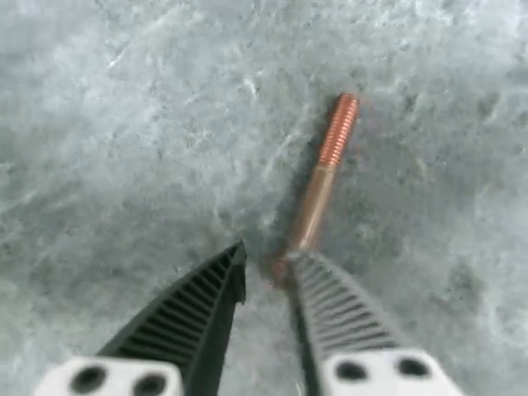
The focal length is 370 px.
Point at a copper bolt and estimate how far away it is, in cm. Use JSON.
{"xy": [303, 237], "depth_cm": 13.8}
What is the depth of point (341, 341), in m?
0.082
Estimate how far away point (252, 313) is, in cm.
14.3
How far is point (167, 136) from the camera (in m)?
0.140
